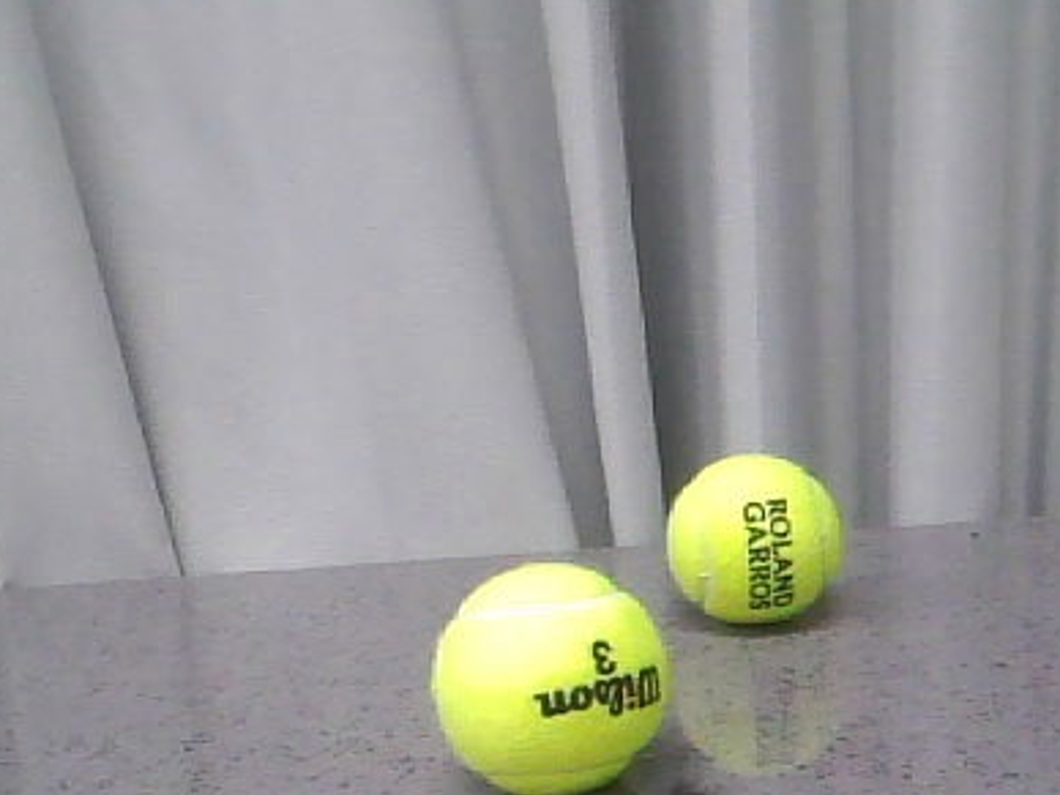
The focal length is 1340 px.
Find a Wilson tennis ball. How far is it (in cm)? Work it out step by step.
Position in the image: (550, 662)
Opposite edges: (433, 680), (667, 680)
Apparent size = 667 - 433 = 234 px
Actual size ~ 6.6 cm
Distance = focal length * actual size / apparent size = 1340 * 6.6 / 234 = 37.8 cm
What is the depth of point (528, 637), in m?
0.364
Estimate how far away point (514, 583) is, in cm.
38.0
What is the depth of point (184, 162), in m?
0.610
